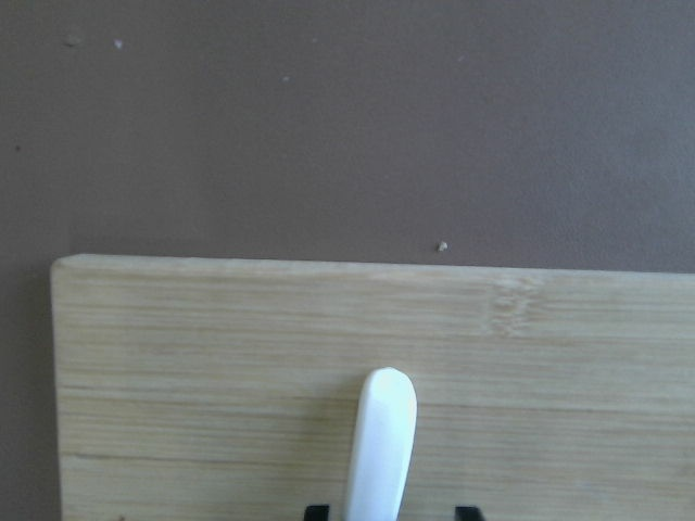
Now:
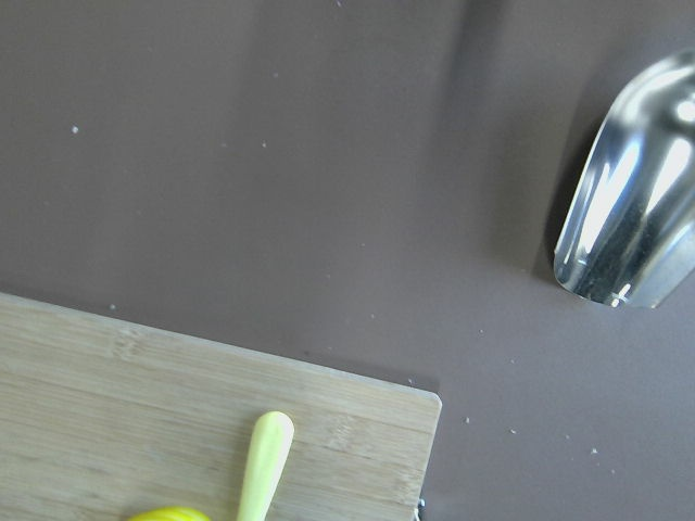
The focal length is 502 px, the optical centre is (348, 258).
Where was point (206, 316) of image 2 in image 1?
[618, 229]
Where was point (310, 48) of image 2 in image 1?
out of view
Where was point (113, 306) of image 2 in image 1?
[443, 244]
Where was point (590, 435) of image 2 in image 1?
out of view
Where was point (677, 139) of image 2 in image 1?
out of view
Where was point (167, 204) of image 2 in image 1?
[514, 32]
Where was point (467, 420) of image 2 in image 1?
out of view
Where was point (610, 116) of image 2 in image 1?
out of view
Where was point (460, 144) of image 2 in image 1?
out of view
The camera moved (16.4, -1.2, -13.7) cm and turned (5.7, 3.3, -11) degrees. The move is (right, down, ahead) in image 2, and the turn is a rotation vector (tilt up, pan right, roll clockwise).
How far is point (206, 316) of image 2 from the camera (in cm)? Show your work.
Match in image 1: (618, 229)
Lens distortion: small
With the camera's turn undone = (618, 229) rotated by (-5.7, -3.3, 11) degrees = (579, 327)
Shift in x = 579 - 206 = 373 px
Pixels from centre = 579 - 348 = 231 px
Depth = (focal length * move right - pixels from centre * move ahead) / shift = (502 * 16.4 - 231 * (-13.7)) / 373 = (8232.8 - (-3164.7)) / 373 = 11397.5 / 373 = 30.6 cm
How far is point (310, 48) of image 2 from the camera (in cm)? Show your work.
Match in image 1: out of view, so can't triangulate
Depth ~ 30.3 cm
